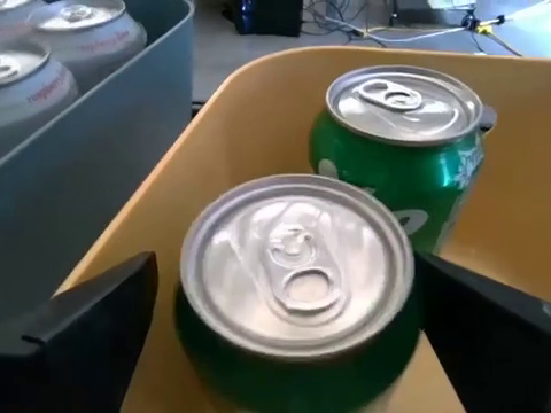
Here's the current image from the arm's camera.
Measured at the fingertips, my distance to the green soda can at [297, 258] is 1.6 cm.
